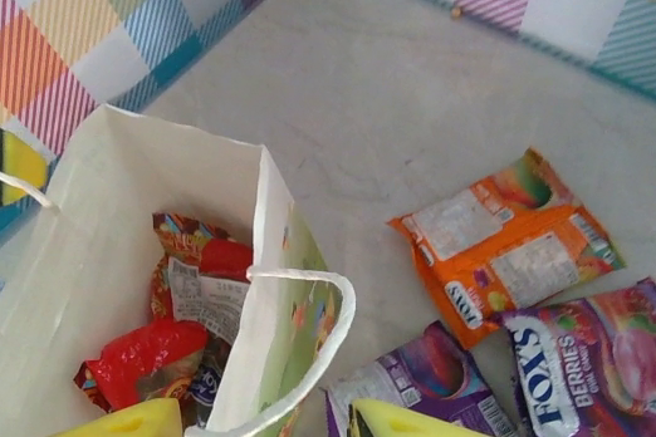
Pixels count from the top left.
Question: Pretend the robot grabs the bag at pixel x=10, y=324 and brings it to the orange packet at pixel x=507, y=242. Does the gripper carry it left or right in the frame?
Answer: right

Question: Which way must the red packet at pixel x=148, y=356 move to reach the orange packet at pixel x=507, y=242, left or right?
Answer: right

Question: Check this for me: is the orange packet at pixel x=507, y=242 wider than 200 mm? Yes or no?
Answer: no

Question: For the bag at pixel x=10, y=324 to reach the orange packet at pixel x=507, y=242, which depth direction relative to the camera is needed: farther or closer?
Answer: farther

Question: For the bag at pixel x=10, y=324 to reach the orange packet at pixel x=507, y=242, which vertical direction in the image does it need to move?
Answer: up

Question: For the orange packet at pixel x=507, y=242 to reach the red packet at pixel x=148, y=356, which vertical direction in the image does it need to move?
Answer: down

